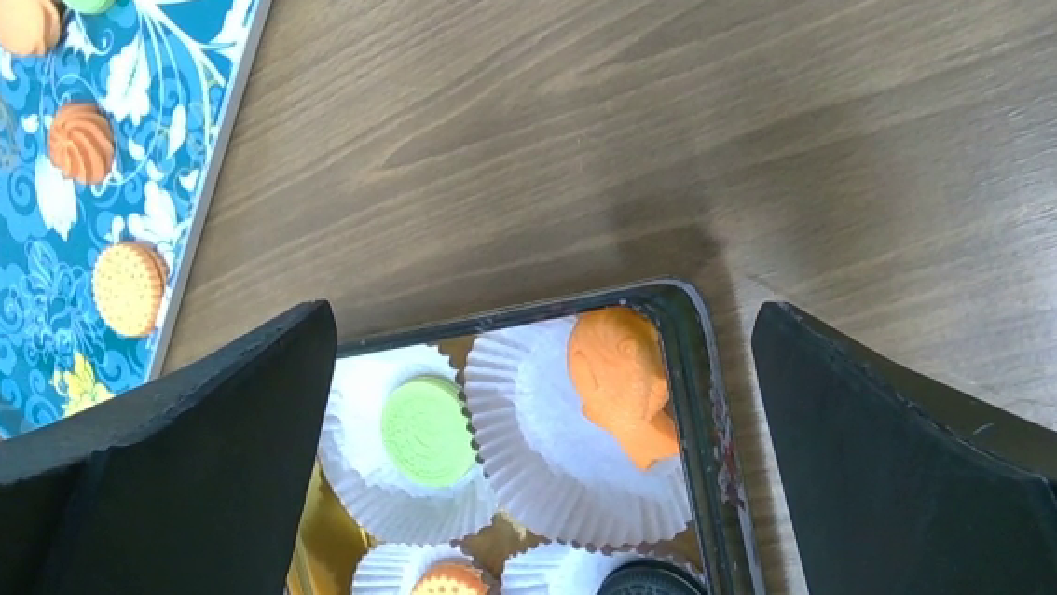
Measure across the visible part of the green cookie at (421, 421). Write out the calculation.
Actual size ≈ 4.2 cm
Edges: (408, 381), (443, 485)
Size in pixels = √((443 − 408)² + (485 − 381)²) = 110 px
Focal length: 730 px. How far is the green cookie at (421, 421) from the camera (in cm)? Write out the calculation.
Depth = focal length × actual size ÷ size in pixels = 730 × 4.2 ÷ 110 = 27.9 cm
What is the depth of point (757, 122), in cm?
22.5
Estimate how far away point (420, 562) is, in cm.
29.0
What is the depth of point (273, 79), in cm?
30.9
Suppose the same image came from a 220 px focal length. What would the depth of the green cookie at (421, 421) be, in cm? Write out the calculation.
Depth = focal length × actual size ÷ size in pixels = 220 × 4.2 ÷ 110 = 8.4 cm
